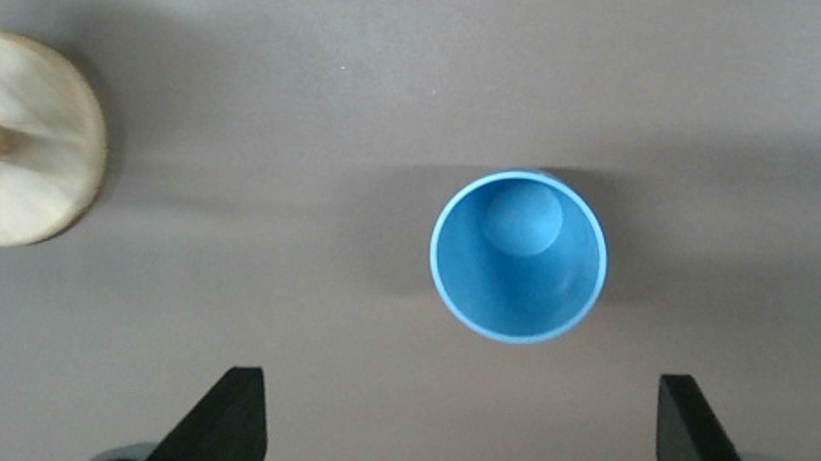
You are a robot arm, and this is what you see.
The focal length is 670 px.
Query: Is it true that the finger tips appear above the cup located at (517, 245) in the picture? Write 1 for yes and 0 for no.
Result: 0
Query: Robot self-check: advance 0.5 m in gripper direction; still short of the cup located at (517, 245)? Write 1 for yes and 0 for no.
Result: 0
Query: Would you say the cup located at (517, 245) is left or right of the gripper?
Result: right
